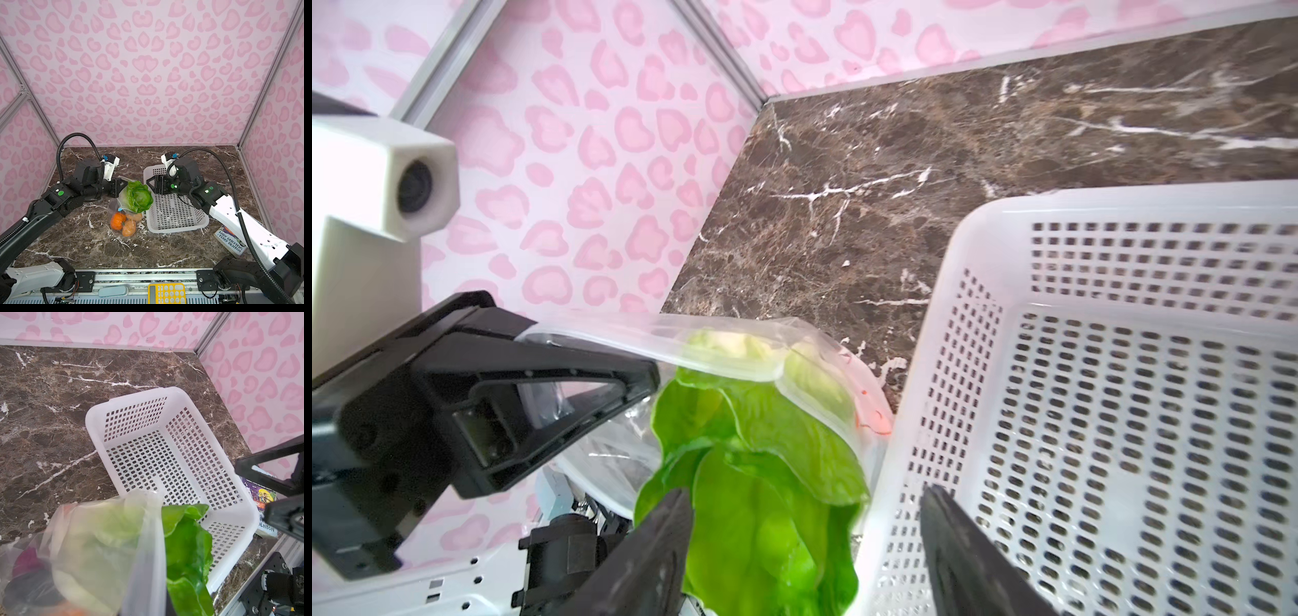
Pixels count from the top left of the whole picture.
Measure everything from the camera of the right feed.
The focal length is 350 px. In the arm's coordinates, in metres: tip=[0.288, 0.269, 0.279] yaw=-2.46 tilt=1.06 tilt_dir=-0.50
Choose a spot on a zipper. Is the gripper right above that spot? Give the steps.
Zipper: pixel (632, 332)
Going straight down, the gripper lands at: (976, 499)
Gap right in the image ≈ -0.089 m
Gap up in the image ≈ 0.067 m
Image right, in the arm's axes = (cos(yaw), sin(yaw)) = (cos(-2.46), sin(-2.46)) = (-0.777, -0.630)
Image up, in the arm's axes = (-sin(yaw), cos(yaw)) = (0.630, -0.777)
Move = gap right · image right + gap up · image up = -0.089 · (-0.777, -0.630) + 0.067 · (0.630, -0.777) = (0.111, 0.004) m
New position = tip + move = (0.288, 0.269) + (0.111, 0.004) = (0.399, 0.273) m
Length of the move = √(0.111² + 0.004²) = 0.111 m
Lined up (within 0.02 m)? 0.111 ≥ 0.02, so no
